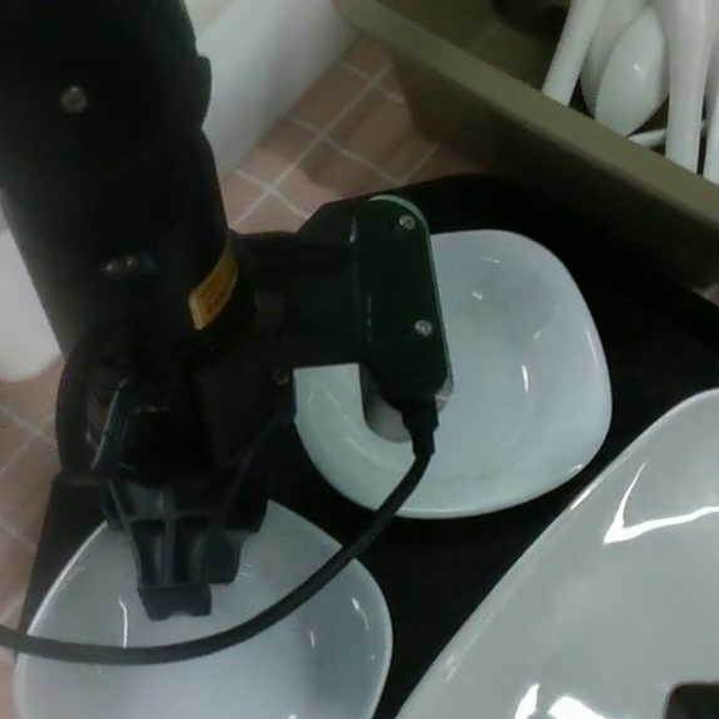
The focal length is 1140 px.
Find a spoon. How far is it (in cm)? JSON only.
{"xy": [632, 89], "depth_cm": 51.6}
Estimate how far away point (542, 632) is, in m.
0.44
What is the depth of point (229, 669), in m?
0.45
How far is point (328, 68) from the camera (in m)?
0.56
